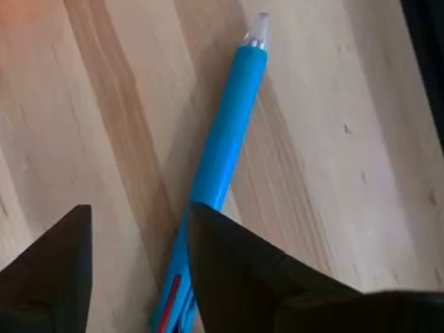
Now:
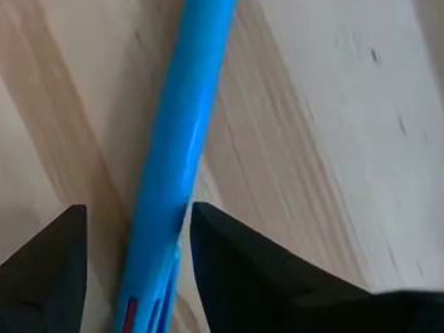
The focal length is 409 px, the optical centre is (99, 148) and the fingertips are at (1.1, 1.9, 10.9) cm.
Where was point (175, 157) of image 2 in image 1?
[212, 185]
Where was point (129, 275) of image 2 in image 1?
[172, 264]
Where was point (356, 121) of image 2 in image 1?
[333, 171]
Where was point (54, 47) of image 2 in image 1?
[139, 102]
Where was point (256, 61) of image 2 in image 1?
[269, 124]
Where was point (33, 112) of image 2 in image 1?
[120, 143]
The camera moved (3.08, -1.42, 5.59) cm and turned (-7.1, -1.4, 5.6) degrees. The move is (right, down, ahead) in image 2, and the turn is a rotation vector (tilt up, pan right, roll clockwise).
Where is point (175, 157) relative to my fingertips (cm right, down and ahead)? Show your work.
In image 1: (212, 185)
Lens distortion: small
Without the rotation = (212, 185) rotated by (7.1, 1.4, -5.6) degrees = (223, 123)
Shift in x = 223 − 175 = 48 px
Pixels from centre = 223 − 99 = 124 px
Depth = (focal length × move right − pixels from centre × move ahead) / shift = (409 × 3.08 − 124 × 5.59) / 48 = (1259.72 − 693.16) / 48 = 566.56 / 48 = 11.8 cm
Right of the camera = (x − centre x) × depth / focal length = (175 − 99) × 11.8 / 409 = 2.2 cm
Down from the camera = (y − centre y) × depth / focal length = (157 − 148) × 11.8 / 409 = 0.3 cm
Offset = (right, down, depth) − fingertips = (2.2, 0.3, 11.8) − (1.1, 1.9, 10.9) = (1.1, -1.6, 0.9) cm
If I closed now, would that point be between the fingertips? maybe
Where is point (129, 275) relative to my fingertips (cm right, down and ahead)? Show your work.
In image 1: (172, 264)
Lens distortion: small
Without the rotation = (172, 264) rotated by (7.1, 1.4, -5.6) degrees = (189, 203)
Shift in y = 203 − 275 = -72 px
Pixels from centre = 203 − 148 = 55 px
Depth = (focal length × move down − pixels from centre × move ahead) / shift = (409 × (-1.42) − 55 × 5.59) / (-72) = (-580.78 − 307.45) / (-72) = -888.23 / (-72) = 12.3 cm
Right of the camera = (x − centre x) × depth / focal length = (129 − 99) × 12.3 / 409 = 0.9 cm
Down from the camera = (y − centre y) × depth / focal length = (275 − 148) × 12.3 / 409 = 3.8 cm
Offset = (right, down, depth) − fingertips = (0.9, 3.8, 12.3) − (1.1, 1.9, 10.9) = (-0.2, 1.9, 1.4) cm
If I closed now, would that point be between the fingertips? no
